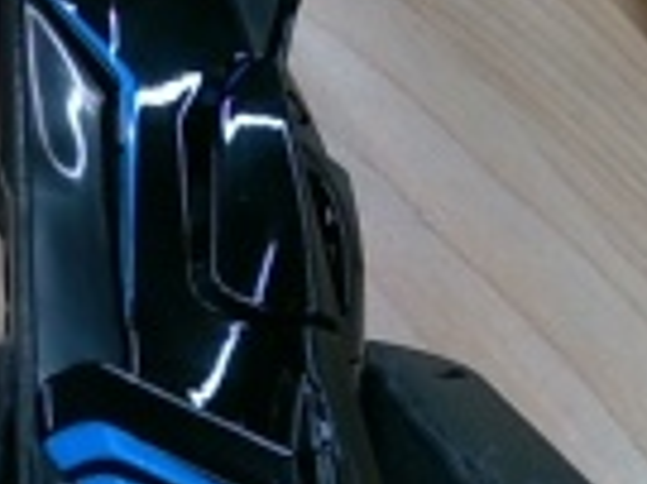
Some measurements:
Operator: Camera distance of the point at <194, 404>, in inches? Return JSON.
Robot: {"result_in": 3}
Operator: Guess how far the toy race car at <174, 333> is from the lens. Report lengths in inches. Return JSON.
Robot: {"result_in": 3}
Operator: What distance is there between the point at <194, 404> and the point at <529, 476>, in inches? Return JSON.
Robot: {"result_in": 1}
Operator: distance from camera to the point at <515, 122>, in inches? Return JSON.
Robot: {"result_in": 7}
Operator: Length of the straight line joining the toy race car at <174, 333> and the point at <515, 122>, in inches? Return JSON.
Robot: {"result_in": 5}
Operator: In this picture, how far from the camera is the point at <333, 390>, in inches? Return JSON.
Robot: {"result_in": 3}
Operator: How far does the point at <529, 476> lie from the point of view of this shot, in inches? Return JSON.
Robot: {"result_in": 3}
Operator: Camera-to-point at <433, 438> range, in inches? Return JSON.
Robot: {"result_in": 3}
